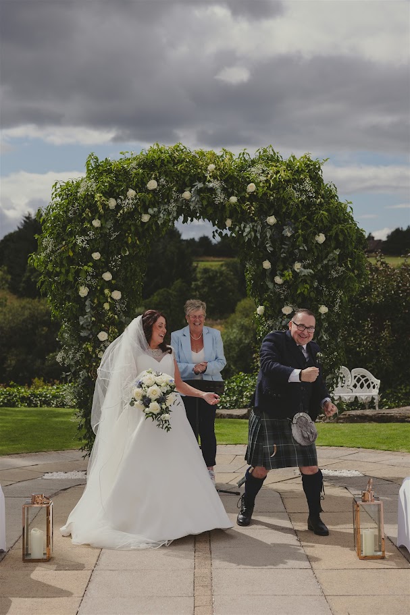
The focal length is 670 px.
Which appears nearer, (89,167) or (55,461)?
(89,167)

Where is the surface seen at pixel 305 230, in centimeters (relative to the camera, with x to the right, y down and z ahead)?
(108, -83, 718)

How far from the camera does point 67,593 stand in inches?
164

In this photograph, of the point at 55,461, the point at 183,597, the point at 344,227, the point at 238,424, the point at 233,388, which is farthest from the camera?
the point at 233,388

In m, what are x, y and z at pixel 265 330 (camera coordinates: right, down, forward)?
(0.68, 0.26, 7.52)

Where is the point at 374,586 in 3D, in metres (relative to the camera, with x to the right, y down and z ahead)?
(1.07, 1.76, 4.21)

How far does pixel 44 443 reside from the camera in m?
10.1

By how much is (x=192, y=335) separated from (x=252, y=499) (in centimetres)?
193

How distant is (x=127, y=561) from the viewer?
15.6 ft

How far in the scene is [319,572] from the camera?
177 inches

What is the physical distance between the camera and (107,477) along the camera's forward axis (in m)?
5.48

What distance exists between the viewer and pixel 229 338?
21797mm

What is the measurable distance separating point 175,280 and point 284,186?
71.0ft

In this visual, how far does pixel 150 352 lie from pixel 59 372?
1693 cm

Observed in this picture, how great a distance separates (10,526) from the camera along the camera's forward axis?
5703 millimetres

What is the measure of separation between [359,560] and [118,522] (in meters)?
1.85

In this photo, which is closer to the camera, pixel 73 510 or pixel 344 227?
pixel 73 510

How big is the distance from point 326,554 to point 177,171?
13.7 feet

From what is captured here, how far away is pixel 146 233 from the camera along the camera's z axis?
7.30 m

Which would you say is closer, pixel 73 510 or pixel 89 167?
pixel 73 510

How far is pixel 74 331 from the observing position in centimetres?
736

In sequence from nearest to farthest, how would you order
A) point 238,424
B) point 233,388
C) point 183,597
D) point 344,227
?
point 183,597
point 344,227
point 238,424
point 233,388

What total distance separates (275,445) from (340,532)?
2.85ft
